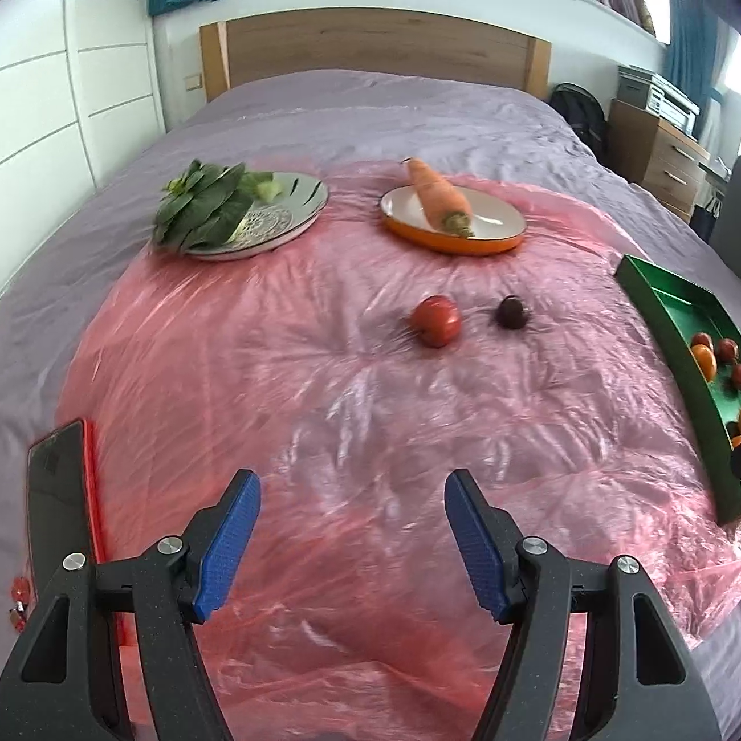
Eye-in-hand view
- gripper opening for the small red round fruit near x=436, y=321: 4 cm
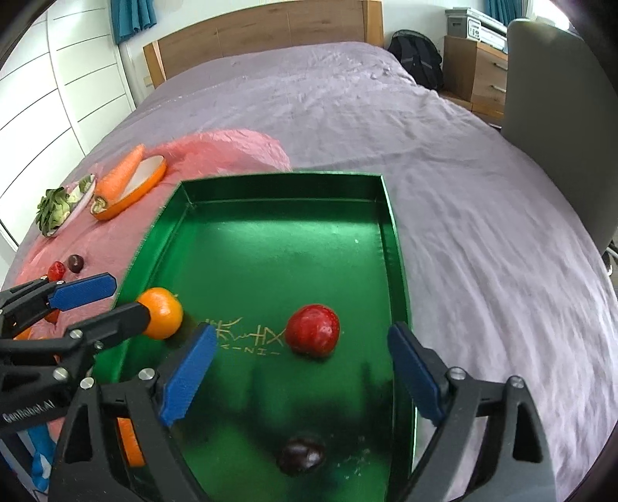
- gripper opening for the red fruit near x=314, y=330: 3 cm
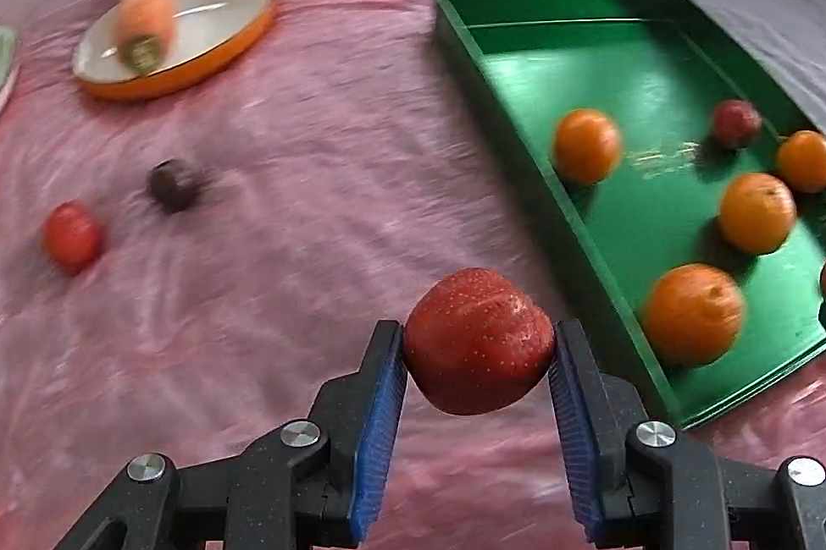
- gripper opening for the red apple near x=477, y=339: 3 cm
